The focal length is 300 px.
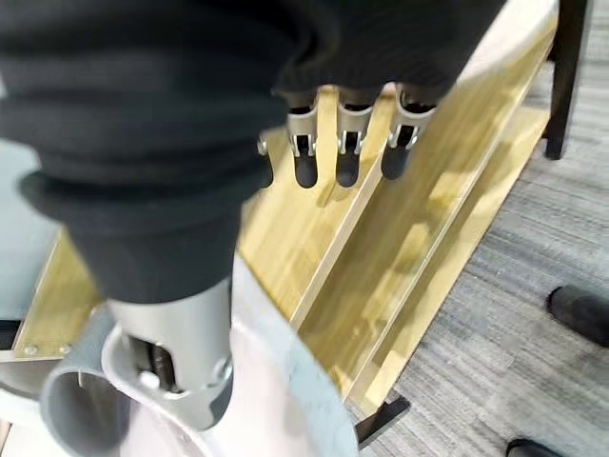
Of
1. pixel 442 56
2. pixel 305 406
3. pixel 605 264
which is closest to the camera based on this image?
pixel 442 56

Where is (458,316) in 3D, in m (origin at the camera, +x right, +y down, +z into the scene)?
(0.289, 0.129, 0.520)

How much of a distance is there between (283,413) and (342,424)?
0.02 meters

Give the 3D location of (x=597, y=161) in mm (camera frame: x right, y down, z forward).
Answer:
(473, -125, 458)

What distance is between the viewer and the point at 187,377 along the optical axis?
7.1 cm

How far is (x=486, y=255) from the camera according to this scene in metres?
0.52

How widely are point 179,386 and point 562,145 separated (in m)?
0.60

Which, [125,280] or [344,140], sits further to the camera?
[344,140]

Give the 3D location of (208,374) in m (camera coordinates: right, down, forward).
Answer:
(-0.020, 0.033, 0.075)

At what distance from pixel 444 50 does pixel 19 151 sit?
270mm

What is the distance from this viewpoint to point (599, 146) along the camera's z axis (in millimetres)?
459

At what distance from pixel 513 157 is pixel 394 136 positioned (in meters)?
0.41

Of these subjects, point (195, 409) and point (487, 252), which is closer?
point (195, 409)

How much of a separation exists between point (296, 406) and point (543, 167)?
23.45 inches

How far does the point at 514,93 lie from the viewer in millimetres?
280

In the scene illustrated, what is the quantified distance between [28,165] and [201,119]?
24.9 cm

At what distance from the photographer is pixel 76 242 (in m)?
0.05

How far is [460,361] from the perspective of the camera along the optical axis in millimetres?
503

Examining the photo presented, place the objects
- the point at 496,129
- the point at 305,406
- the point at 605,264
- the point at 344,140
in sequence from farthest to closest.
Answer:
the point at 605,264 > the point at 496,129 > the point at 344,140 > the point at 305,406

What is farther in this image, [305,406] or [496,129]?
[496,129]

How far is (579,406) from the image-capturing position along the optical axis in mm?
412

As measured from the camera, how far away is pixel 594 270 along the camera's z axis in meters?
0.43

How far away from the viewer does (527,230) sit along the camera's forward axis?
49.2 centimetres
